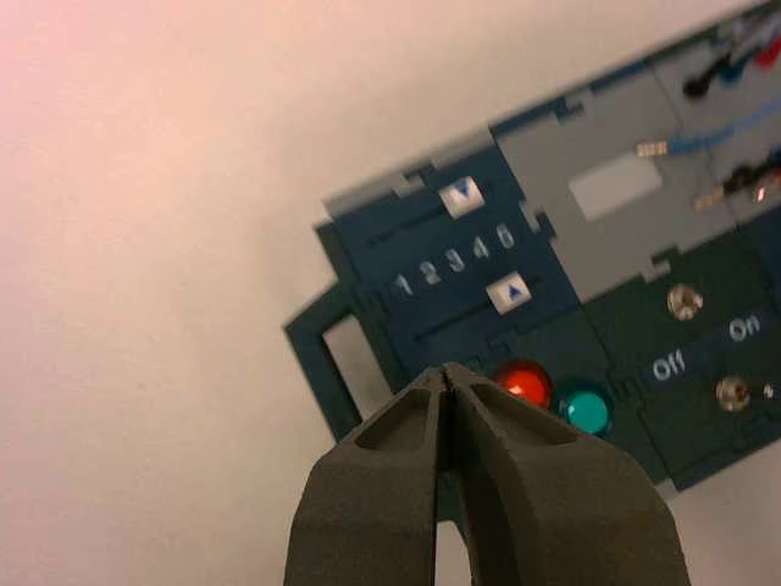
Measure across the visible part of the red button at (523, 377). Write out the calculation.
Physical span ≈ 2.7 cm
Edge pixels: (503, 367), (551, 391)
Span in the image = √((551 - 503)² + (391 - 367)²) = 54 px
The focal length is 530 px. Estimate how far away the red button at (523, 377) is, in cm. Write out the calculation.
Distance from the camera = focal length × physical span / span in the image = 530 × 2.7 / 54 = 26.5 cm
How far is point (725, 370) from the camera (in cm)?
27.5
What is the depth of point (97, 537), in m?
0.344
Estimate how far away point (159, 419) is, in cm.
35.3
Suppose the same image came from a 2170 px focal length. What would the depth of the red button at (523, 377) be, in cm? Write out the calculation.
Distance from the camera = focal length × physical span / span in the image = 2170 × 2.7 / 54 = 108.5 cm
